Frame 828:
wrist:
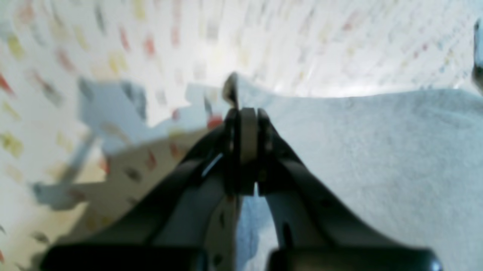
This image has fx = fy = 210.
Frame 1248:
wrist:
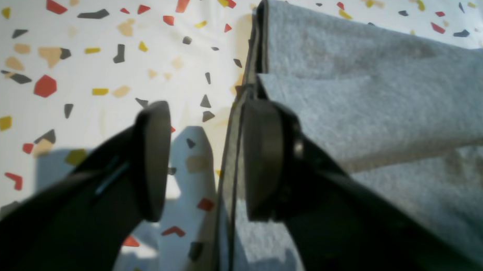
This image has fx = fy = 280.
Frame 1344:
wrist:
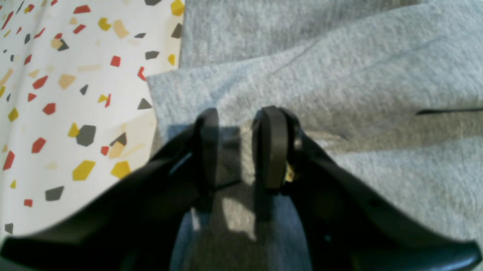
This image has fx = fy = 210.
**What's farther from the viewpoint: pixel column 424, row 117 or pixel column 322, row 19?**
pixel column 322, row 19

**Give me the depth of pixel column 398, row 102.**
10.5 cm

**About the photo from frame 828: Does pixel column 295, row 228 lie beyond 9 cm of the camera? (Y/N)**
N

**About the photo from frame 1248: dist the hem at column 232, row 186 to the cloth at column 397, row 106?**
11.9 cm

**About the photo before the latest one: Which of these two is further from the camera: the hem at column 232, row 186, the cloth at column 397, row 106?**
the cloth

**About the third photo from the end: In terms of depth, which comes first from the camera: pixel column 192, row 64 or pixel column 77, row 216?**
pixel column 77, row 216

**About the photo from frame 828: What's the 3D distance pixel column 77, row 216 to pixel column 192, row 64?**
14.3 cm

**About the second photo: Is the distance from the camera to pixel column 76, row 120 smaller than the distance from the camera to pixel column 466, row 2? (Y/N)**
Y

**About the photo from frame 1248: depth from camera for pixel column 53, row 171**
14.2 cm

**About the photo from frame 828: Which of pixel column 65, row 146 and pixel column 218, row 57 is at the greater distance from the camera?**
pixel column 218, row 57

